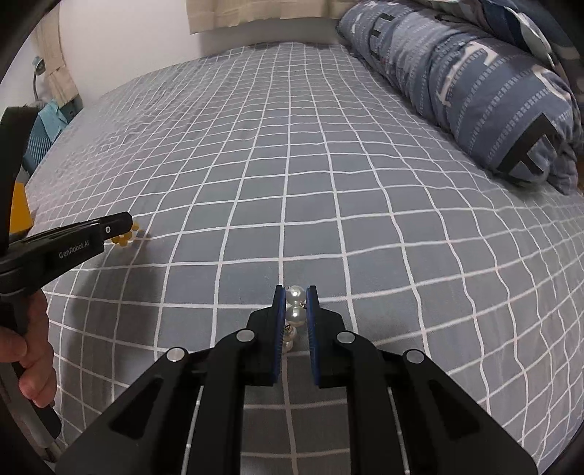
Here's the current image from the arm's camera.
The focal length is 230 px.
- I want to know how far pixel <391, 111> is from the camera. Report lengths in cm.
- 38.0cm
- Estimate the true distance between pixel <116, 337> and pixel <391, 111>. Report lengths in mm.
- 549mm
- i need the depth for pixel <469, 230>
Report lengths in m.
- 0.172m
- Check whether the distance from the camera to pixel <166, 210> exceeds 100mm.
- Yes
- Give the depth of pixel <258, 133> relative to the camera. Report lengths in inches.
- 12.5in
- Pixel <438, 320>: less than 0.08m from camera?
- No
